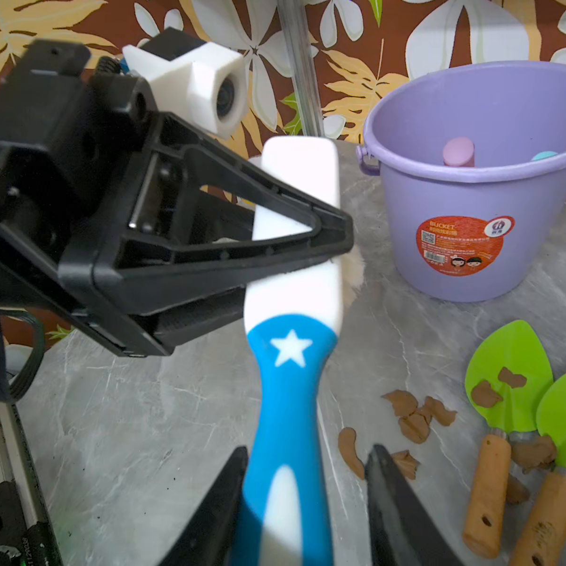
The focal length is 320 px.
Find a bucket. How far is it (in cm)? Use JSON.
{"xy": [491, 195], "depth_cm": 25.1}
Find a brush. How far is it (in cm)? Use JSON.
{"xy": [290, 342], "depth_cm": 10.3}
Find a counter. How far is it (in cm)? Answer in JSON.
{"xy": [148, 416], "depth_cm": 37.0}
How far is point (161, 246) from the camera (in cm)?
9.8
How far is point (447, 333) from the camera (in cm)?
35.3
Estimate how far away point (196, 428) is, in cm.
34.6
